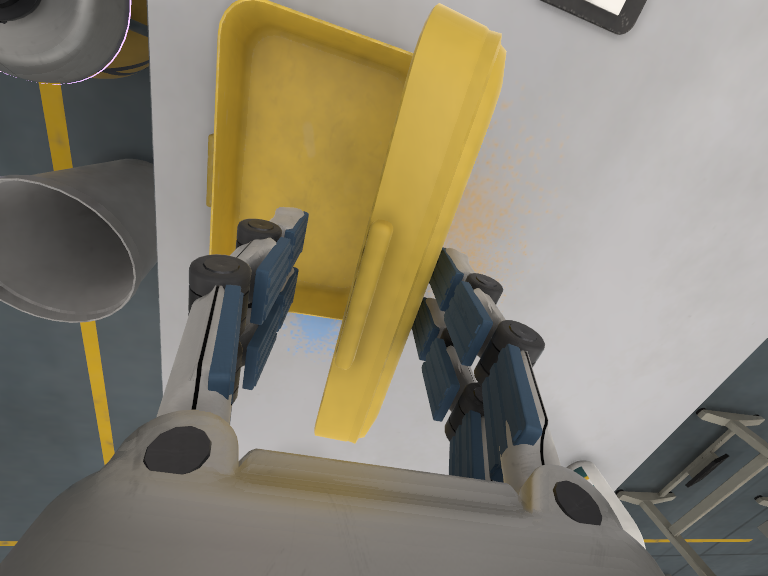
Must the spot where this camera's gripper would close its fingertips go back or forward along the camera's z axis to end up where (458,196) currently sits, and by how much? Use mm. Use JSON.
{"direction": "back", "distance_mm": 23}

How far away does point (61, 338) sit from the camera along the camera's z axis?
1.271m

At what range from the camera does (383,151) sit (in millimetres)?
277

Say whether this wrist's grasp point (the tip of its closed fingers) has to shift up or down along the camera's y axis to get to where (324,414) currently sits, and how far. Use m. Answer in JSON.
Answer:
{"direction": "down", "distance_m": 0.063}

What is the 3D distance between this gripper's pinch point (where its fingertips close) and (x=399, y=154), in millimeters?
60

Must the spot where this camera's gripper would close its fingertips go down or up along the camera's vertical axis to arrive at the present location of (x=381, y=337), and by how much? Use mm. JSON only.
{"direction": "down", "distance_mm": 19}

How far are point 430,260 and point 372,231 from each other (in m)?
0.027

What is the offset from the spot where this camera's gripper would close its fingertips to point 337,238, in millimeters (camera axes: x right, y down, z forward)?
(-34, -48, 161)

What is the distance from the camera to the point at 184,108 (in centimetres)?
24.9

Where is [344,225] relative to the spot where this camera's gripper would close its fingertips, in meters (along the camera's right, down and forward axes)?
(-0.027, -0.059, 0.155)

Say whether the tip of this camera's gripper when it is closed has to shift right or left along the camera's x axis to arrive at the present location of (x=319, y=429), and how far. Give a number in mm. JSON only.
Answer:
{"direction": "left", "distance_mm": 26}

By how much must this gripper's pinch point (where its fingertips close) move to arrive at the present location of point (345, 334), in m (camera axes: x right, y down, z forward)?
(-0.008, 0.017, -0.006)

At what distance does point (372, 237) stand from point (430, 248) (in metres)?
0.024

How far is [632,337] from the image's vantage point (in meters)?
0.427

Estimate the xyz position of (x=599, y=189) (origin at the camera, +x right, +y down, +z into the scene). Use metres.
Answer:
(0.205, -0.094, 0.322)

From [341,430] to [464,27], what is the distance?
178 millimetres

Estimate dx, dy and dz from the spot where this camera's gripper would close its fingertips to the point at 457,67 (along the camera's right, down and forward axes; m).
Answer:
(0.031, -0.070, -0.045)

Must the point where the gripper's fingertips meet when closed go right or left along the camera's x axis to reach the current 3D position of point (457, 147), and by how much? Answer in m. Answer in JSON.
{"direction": "right", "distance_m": 0.033}

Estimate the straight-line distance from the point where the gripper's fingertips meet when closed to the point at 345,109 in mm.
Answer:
178

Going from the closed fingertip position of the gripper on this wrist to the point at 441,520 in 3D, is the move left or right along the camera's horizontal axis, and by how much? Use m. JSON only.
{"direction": "right", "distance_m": 0.016}
